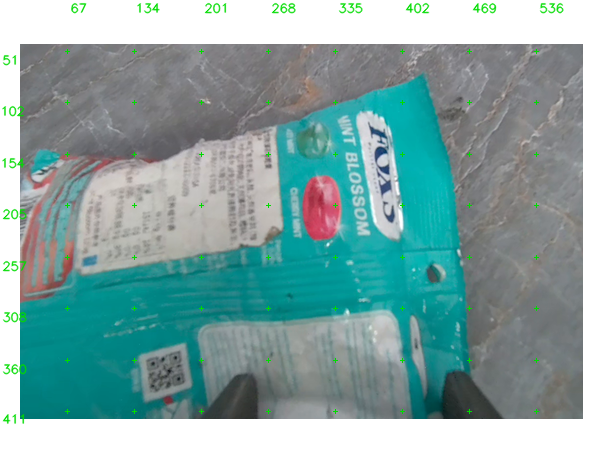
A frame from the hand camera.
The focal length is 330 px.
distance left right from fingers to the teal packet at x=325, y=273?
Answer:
About 4 millimeters to the left, I think.
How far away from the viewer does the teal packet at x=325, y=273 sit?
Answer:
Depth: 87 millimeters.
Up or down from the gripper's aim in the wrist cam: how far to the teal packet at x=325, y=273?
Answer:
Moving 34 millimeters up aligns it.
